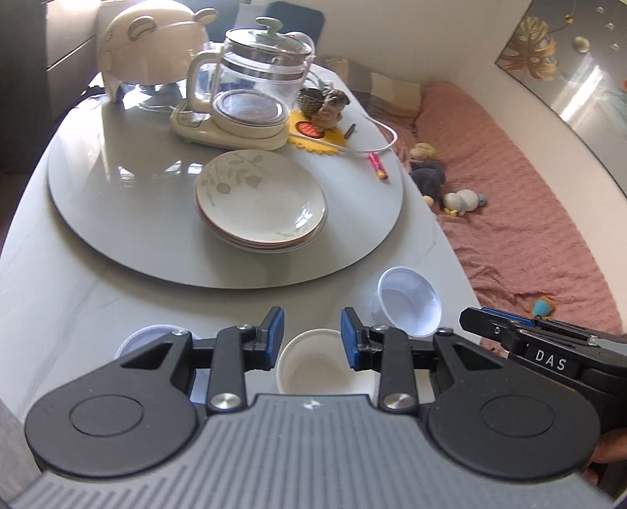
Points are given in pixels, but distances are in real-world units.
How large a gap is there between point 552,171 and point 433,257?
138.0cm

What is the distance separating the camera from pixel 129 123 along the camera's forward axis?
18.91 inches

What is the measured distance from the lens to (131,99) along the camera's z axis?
0.528 metres

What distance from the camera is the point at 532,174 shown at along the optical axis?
1257mm

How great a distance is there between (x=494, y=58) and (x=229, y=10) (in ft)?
5.680

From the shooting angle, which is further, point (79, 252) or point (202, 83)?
point (202, 83)

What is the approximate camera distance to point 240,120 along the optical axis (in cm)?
48.4

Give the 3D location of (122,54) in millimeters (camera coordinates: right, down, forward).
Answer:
(-364, -376, 392)

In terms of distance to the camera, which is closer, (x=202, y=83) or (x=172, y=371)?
(x=172, y=371)

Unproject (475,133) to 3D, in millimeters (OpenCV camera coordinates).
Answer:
(1010, -716, 1539)

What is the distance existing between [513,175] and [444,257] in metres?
1.196

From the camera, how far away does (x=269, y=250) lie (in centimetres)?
38.5

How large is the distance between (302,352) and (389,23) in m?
1.976

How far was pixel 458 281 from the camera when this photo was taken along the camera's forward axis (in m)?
0.558

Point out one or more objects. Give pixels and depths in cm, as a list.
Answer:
- glossy round turntable [117, 219]: 35.9 cm

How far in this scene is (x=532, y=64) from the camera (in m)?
1.198

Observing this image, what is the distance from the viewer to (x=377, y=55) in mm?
1638
